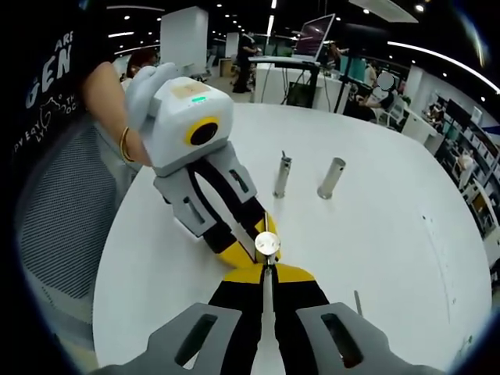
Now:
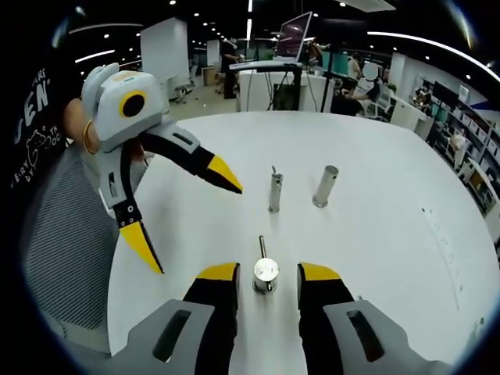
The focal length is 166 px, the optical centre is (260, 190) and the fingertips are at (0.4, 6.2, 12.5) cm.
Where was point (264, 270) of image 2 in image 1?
[265, 244]
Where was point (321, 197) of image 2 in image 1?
[326, 188]
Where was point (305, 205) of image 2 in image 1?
[310, 195]
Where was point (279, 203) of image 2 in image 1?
[284, 189]
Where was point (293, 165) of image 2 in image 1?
[302, 156]
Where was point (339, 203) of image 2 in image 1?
[343, 197]
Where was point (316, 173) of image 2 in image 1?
[324, 168]
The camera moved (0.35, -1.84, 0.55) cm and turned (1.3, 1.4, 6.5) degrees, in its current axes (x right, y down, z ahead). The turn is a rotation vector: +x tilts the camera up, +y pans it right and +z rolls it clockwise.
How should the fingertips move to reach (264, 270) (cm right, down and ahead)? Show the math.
In image 1: (265, 244)
Lens distortion: too large to triangulate
Depth ≈ 11.4 cm
Right of the camera ≈ 0.3 cm
Down from the camera ≈ 6.0 cm
From the fingertips = (right, down, depth) - fingertips = (0.3, 6.0, 11.4) - (0.4, 6.2, 12.5) = (-0.1, -0.2, -1.1) cm
Between the fingers? yes
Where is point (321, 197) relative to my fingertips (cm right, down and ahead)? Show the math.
In image 1: (326, 188)
Lens distortion: too large to triangulate
Depth ≈ 22.8 cm
Right of the camera ≈ 8.8 cm
Down from the camera ≈ 0.9 cm
From the fingertips = (right, down, depth) - fingertips = (8.8, 0.9, 22.8) - (0.4, 6.2, 12.5) = (8.4, -5.3, 10.3) cm
Between the fingers? no
